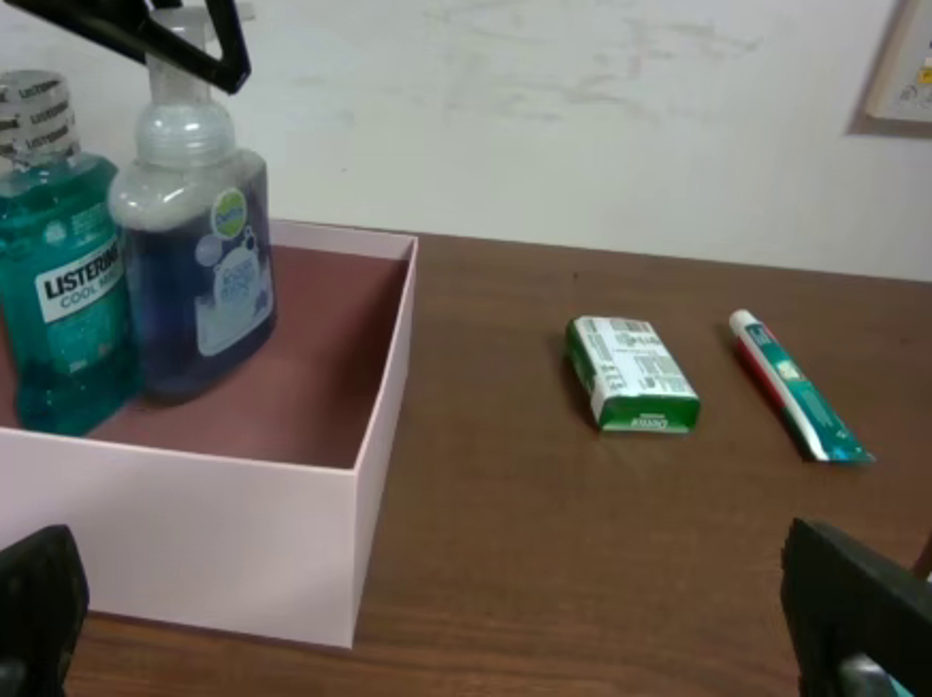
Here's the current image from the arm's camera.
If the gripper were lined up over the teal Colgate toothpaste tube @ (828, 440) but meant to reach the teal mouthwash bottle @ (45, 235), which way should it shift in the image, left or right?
Left.

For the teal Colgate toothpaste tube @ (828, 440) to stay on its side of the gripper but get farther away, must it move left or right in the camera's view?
Right.

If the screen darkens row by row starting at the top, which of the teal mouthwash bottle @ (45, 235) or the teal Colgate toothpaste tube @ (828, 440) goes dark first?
The teal mouthwash bottle.

